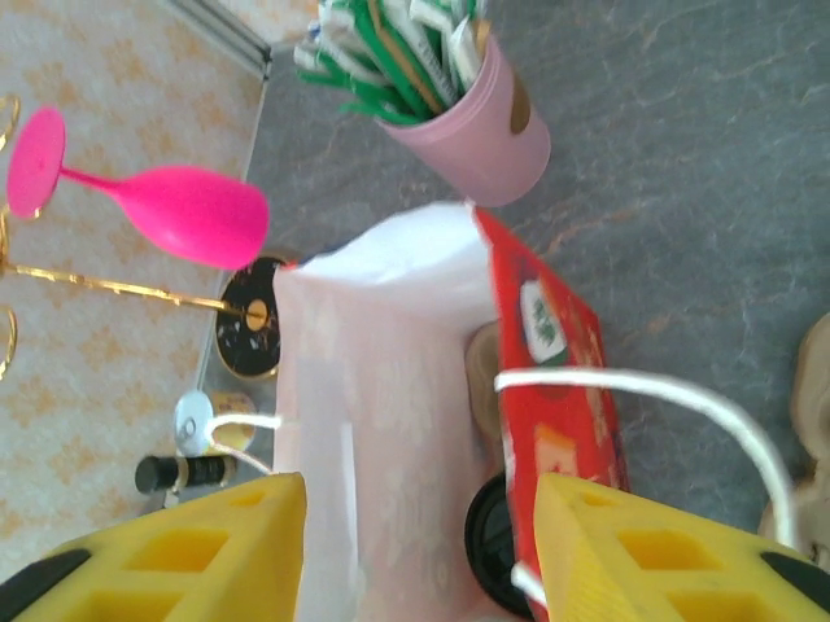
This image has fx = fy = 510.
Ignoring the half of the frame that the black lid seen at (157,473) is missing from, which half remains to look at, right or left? left
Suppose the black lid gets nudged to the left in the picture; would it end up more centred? no
